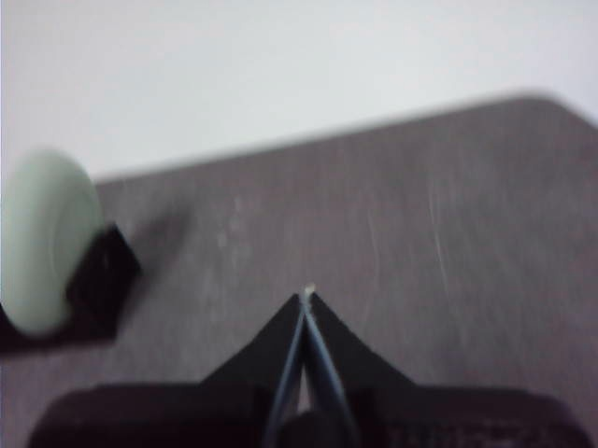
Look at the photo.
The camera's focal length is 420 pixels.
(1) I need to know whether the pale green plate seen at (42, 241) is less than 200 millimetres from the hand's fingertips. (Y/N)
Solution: N
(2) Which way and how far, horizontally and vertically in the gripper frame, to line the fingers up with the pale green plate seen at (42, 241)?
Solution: left 226 millimetres, down 74 millimetres
